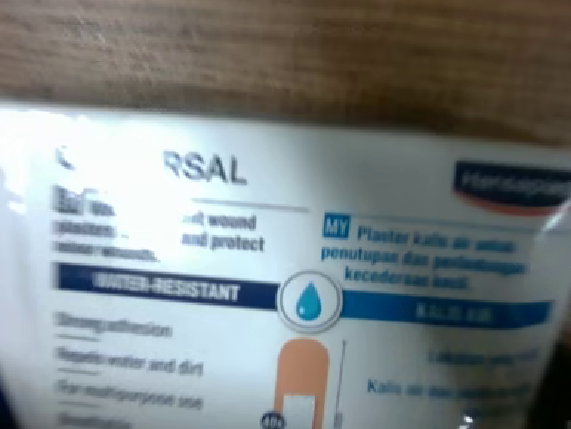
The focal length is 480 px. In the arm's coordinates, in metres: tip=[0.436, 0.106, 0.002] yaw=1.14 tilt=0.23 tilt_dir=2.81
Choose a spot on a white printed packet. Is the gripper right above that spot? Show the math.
White printed packet: at (262, 287)
Going straight down, the gripper lands at: (293, 332)
Gap right in the picture ≈ -0.003 m
Gap up in the picture ≈ 0.030 m
Picture right, in the arm's axes = (cos(yaw), sin(yaw)) = (cos(1.14), sin(1.14)) = (0.418, 0.909)
Picture up, in the arm's axes = (-sin(yaw), cos(yaw)) = (-0.909, 0.418)
Move = gap right × picture right + gap up × picture up = -0.003 × (0.418, 0.909) + 0.030 × (-0.909, 0.418) = (-0.029, 0.010) m
New position = tip + move = (0.436, 0.106) + (-0.029, 0.010) = (0.407, 0.116) m
Length of the move = √((-0.029)² + 0.010²) = 0.031 m
Lined up (within 0.02 m)? 0.031 ≥ 0.02, so no
